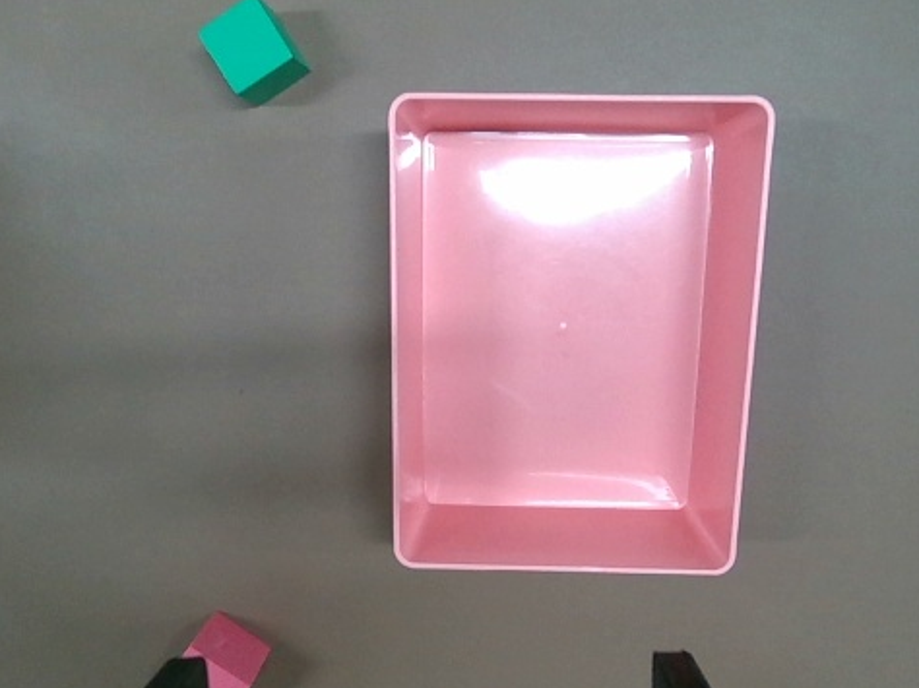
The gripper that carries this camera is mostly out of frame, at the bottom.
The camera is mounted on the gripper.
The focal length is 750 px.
Along the tool's pointing axis, how far past the tip is the shallow pink plastic bin at pixel column 741, row 328, in m? A rough figure will do.
0.35

Need the left-right offset of the shallow pink plastic bin at pixel column 741, row 328 wrt the fingertips. Answer in m. A rough figure will do.
0.19 to the right

